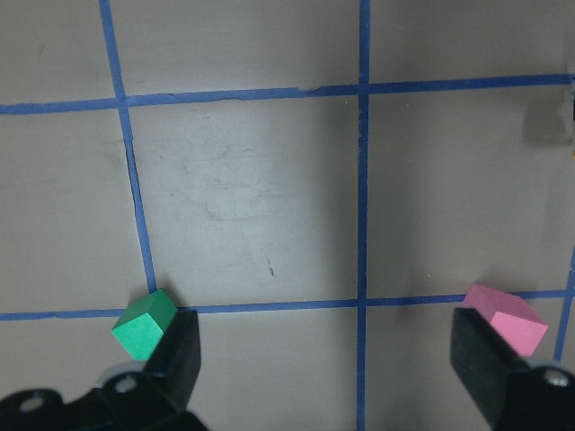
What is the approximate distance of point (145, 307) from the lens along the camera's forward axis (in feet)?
1.451

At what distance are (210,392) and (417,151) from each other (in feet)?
1.242

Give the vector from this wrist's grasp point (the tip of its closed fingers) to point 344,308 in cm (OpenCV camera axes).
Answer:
(4.6, 7.0, 32.4)

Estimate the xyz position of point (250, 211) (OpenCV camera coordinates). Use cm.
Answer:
(-4.7, -0.3, 44.6)

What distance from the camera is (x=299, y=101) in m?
0.409

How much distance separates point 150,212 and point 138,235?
1.21 inches

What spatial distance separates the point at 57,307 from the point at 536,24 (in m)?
0.581

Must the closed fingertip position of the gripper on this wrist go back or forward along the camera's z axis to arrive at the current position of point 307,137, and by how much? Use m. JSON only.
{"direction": "forward", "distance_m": 0.262}

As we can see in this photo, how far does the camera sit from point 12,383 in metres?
0.518

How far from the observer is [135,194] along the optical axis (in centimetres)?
43.9

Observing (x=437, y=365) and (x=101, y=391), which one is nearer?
(x=101, y=391)

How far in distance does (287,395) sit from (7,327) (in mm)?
343

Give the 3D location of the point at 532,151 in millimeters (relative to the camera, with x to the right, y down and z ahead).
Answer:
(241, -64, 425)

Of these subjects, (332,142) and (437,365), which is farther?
(437,365)

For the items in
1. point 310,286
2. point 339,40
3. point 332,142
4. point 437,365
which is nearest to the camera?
point 339,40

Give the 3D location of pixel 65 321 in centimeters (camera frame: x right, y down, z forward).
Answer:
(-26.8, 12.5, 48.8)

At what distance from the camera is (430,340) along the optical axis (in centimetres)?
49.7

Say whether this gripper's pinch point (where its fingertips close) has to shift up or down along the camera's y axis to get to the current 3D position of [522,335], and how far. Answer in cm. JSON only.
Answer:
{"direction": "down", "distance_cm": 8.4}

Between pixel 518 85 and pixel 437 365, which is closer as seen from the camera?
pixel 518 85

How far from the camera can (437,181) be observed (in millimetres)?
435

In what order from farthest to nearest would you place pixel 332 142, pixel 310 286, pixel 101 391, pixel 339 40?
pixel 310 286 > pixel 332 142 > pixel 339 40 > pixel 101 391

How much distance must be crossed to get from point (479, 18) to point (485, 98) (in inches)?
2.88

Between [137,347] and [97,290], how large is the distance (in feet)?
0.288

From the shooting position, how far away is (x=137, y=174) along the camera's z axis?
433 mm

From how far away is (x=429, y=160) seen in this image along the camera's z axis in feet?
1.406

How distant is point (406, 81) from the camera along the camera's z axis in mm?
404

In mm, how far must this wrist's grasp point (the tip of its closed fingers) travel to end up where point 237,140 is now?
294
